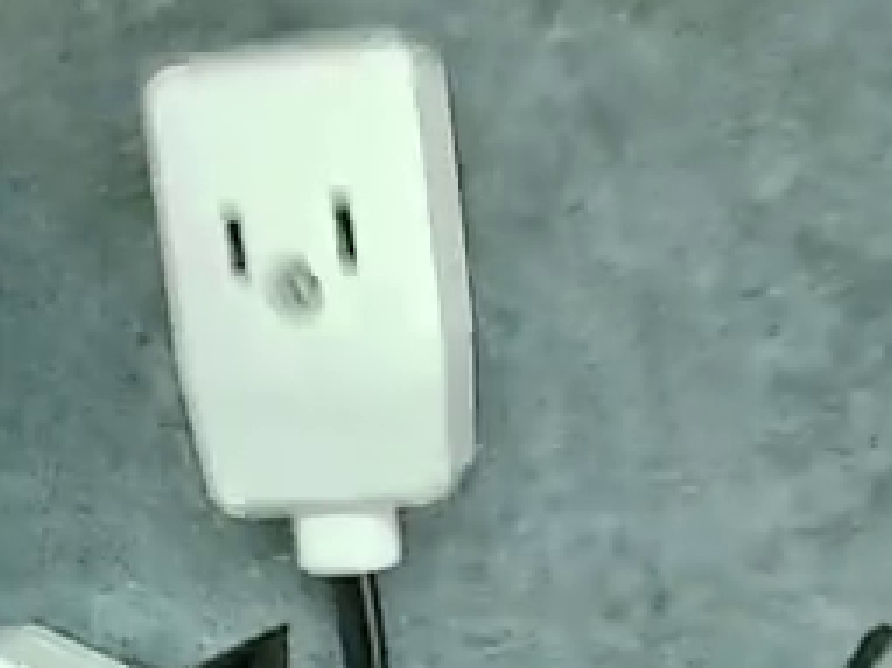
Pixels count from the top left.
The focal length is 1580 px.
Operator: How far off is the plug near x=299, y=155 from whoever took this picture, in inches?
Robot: 6 in
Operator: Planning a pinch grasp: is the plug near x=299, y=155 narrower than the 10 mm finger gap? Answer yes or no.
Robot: No
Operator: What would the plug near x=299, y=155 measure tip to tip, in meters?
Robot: 0.05 m
